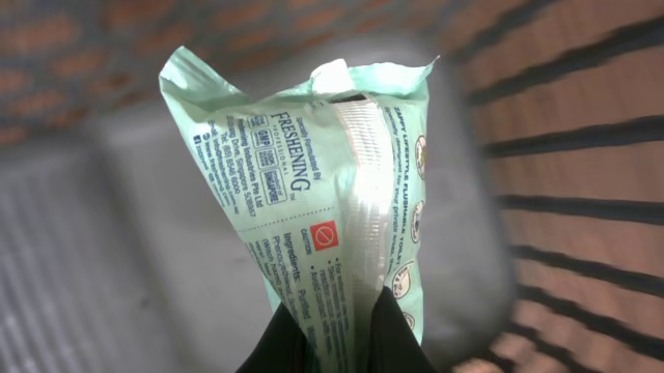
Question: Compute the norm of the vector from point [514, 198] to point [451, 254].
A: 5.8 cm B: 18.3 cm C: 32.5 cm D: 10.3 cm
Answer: A

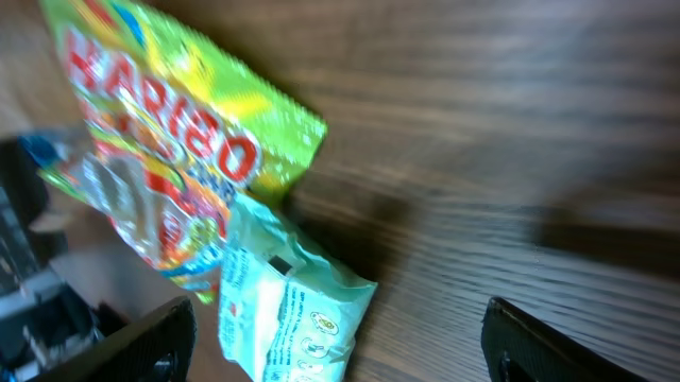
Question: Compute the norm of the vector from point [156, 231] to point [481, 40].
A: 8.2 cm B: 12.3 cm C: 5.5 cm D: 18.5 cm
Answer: D

